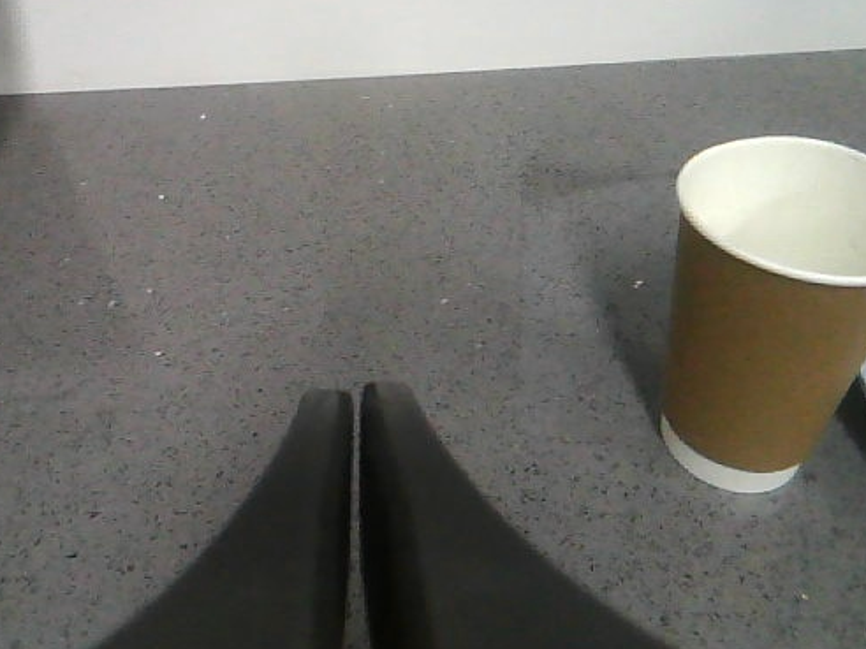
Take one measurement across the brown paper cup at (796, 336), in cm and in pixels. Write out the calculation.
Physical size: about 14.2 cm
Endpoints: (786, 480), (810, 140)
Size in pixels = sqrt((810 - 786)^2 + (480 - 140)^2) = 341 px
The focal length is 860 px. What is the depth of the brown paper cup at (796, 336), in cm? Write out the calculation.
Distance = focal length * physical size / size in pixels = 860 * 14.2 / 341 = 35.8 cm
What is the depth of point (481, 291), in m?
0.481
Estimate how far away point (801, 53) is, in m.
0.703
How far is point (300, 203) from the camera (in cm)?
55.8
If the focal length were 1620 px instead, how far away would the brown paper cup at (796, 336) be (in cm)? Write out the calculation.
Distance = focal length * physical size / size in pixels = 1620 * 14.2 / 341 = 67.5 cm
